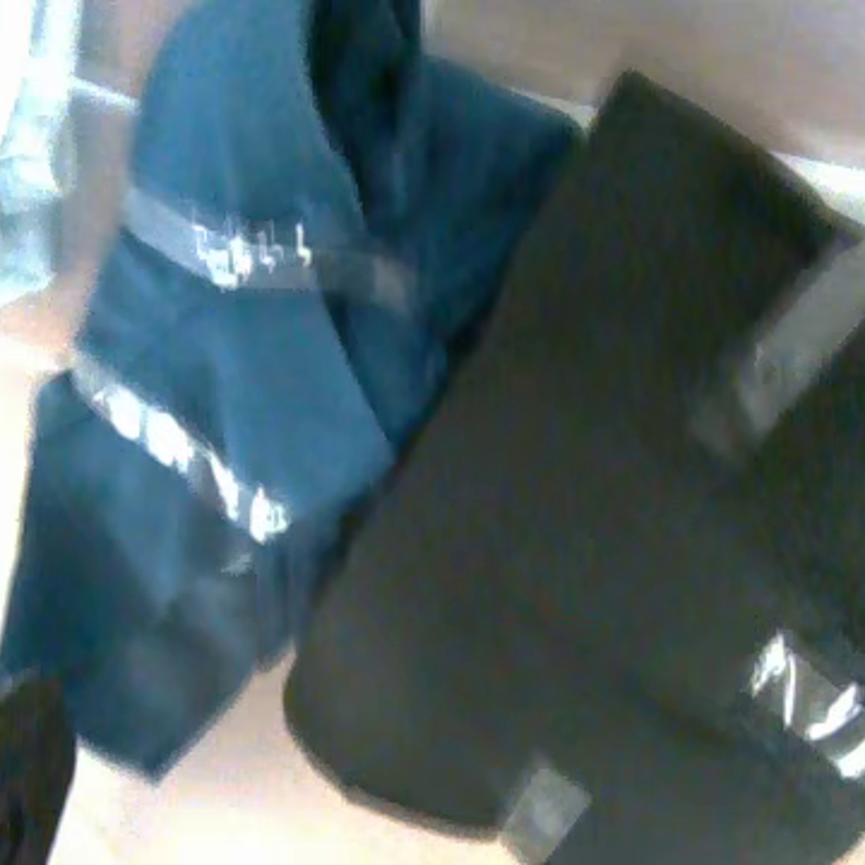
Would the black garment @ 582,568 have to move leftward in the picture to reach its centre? yes
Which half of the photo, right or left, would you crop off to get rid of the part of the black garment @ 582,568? right
